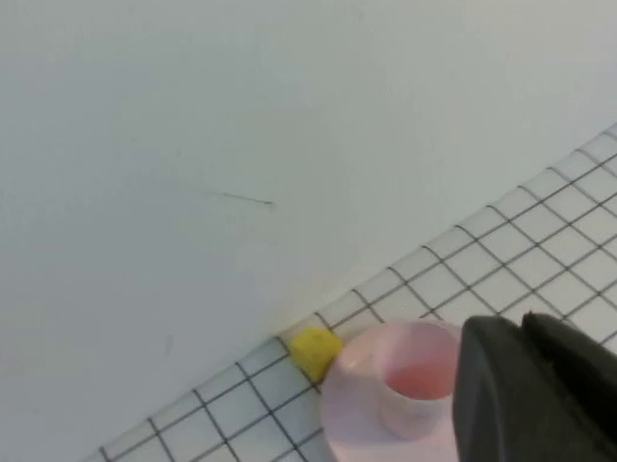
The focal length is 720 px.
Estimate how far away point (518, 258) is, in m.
0.741
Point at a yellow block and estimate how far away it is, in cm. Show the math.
Position in the image: (313, 348)
Endpoints: (299, 367), (333, 333)
Span in pixels = √((333 - 299)² + (367 - 333)²) = 48 px
Real span ≈ 4.5 cm
Distance = focal length × real span / span in pixels = 720 × 4.5 / 48 = 67.5 cm
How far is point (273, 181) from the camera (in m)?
0.541
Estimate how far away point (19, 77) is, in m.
0.376
